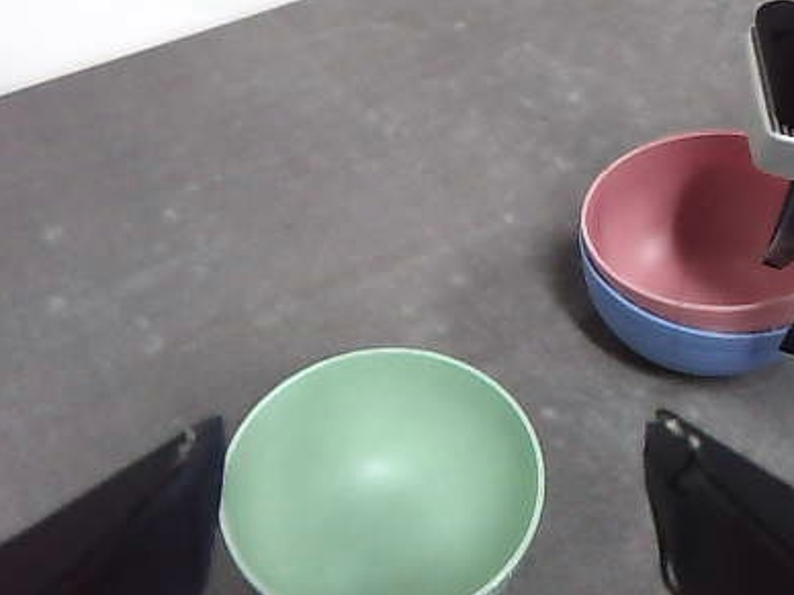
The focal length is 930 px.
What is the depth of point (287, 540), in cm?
45.0
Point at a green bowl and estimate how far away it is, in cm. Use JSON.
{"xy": [383, 495], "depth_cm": 48.4}
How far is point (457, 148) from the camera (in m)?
0.712
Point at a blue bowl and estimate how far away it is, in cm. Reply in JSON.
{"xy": [674, 346], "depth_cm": 52.0}
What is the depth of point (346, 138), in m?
0.727
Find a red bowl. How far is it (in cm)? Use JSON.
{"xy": [678, 219], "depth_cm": 59.9}
